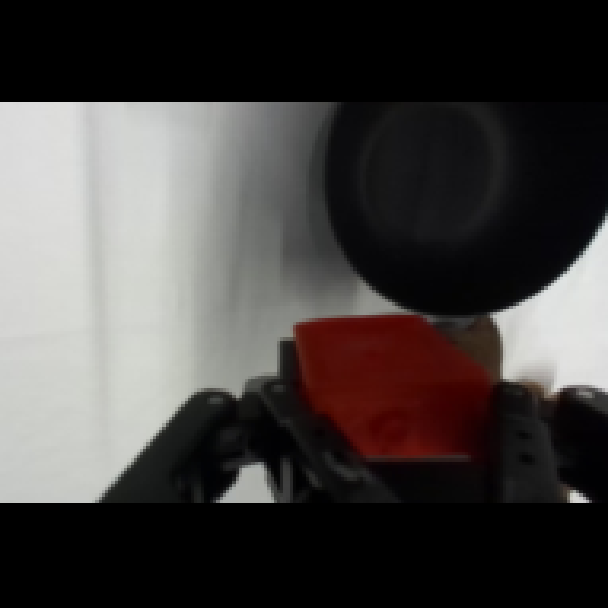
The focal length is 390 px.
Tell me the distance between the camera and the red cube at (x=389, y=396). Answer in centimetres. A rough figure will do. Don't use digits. Eleven centimetres
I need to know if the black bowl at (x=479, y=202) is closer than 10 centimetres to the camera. No
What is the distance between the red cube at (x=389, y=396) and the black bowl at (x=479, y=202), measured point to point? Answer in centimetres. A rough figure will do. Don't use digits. Twenty-three centimetres
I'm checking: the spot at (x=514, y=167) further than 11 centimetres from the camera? Yes
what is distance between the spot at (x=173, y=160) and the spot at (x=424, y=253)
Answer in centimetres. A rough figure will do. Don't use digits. Nineteen centimetres
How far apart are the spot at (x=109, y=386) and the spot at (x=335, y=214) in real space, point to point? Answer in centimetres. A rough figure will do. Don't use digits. Twenty-two centimetres
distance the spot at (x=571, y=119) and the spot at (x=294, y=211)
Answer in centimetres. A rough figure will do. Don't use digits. Eighteen centimetres
